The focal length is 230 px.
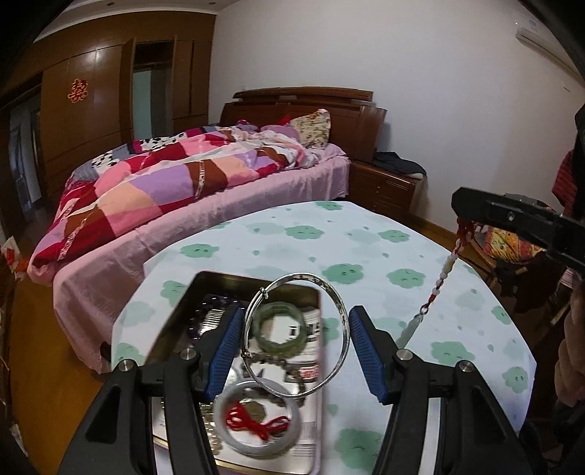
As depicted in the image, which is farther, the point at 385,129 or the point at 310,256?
the point at 385,129

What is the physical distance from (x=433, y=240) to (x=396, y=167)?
2.236 feet

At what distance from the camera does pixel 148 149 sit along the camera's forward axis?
145.4cm

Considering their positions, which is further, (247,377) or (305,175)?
(305,175)

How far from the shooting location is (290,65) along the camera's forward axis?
5.837 ft

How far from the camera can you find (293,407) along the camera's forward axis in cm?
15.5

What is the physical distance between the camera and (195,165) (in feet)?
2.908

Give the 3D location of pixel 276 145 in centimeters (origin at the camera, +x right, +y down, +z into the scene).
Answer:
(-11.7, -68.8, 134.5)

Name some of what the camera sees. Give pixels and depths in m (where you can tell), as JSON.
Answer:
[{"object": "white bangle", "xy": [223, 430]}, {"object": "chair", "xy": [512, 251]}, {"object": "string", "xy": [444, 272]}, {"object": "silver bangle", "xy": [343, 311]}, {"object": "open metal tin", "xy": [234, 279], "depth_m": 0.254}, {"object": "green jade bangle", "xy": [264, 337]}]

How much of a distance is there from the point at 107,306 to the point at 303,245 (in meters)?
0.731

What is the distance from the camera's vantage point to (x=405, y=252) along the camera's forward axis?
38.3 centimetres

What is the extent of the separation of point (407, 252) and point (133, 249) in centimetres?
79.8

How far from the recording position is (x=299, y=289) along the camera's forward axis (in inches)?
9.82

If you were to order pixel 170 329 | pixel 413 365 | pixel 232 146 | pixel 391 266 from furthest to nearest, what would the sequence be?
pixel 232 146
pixel 391 266
pixel 170 329
pixel 413 365

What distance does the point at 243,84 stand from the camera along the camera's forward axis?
7.411 feet

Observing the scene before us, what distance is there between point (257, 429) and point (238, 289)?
0.161 m

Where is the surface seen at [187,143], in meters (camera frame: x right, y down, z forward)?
(-0.613, -0.621, 1.069)

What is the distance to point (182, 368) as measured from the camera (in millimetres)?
66
